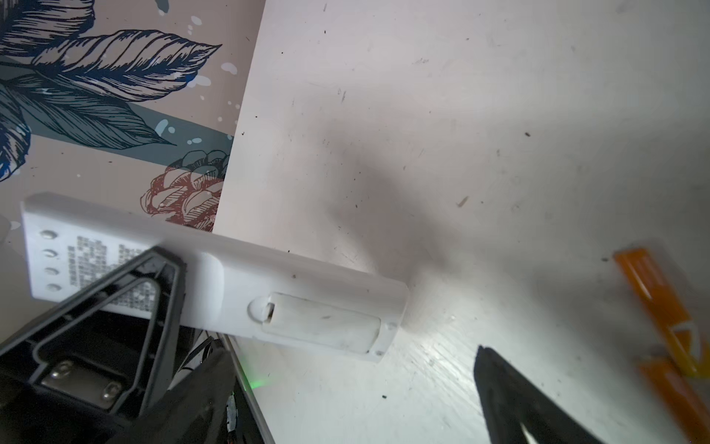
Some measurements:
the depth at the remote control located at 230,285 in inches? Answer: 4.7 inches.
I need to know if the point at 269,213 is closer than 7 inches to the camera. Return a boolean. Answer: False
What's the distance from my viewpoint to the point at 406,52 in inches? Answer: 7.8 inches.
